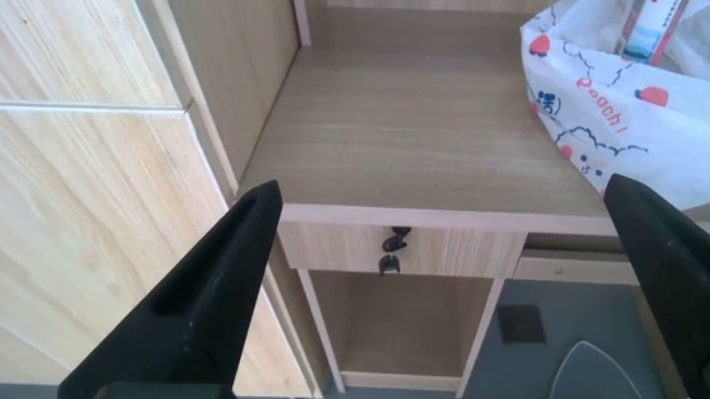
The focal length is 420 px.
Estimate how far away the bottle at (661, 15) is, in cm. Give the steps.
Actual span ≈ 5.6 cm
Endpoints: (632, 2), (677, 23)
Span in the image = √((677 - 632)² + (23 - 2)²) = 50 px
Depth = focal length · actual span / span in the image = 420 · 5.6 / 50 = 47.0 cm
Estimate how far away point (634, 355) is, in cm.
102.2
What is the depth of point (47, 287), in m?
0.574
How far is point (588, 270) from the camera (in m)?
0.519
